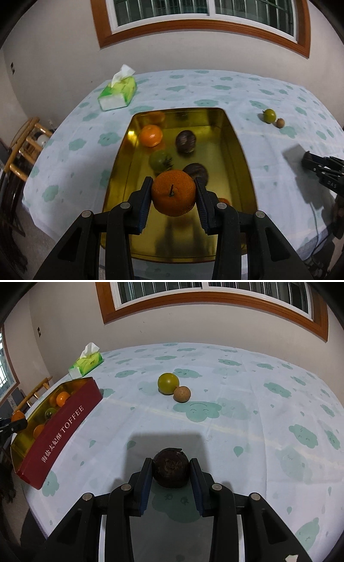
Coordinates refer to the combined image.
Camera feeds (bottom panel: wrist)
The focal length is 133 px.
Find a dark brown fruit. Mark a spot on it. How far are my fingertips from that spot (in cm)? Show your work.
Where the fingertips would meet: at (172, 465), depth: about 12.9 cm
Dark brown fruit: at (171, 468), depth: about 10.6 cm
Ahead = object depth - fingertip depth = 10.6 - 12.9 = -2.3 cm
Right of the fingertips: about -0.1 cm
Down from the fingertips: about -0.4 cm
Straight-line distance = sqrt(ahead^2 + right^2 + down^2) = sqrt((-2.3)^2 + (-0.1)^2 + (-0.4)^2) = 2.3 cm
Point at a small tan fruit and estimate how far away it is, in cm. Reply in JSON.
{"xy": [181, 394], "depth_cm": 18.7}
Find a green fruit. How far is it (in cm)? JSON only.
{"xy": [168, 382], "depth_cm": 19.8}
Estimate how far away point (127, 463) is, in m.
0.140
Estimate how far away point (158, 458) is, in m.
0.111
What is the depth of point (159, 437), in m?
0.160
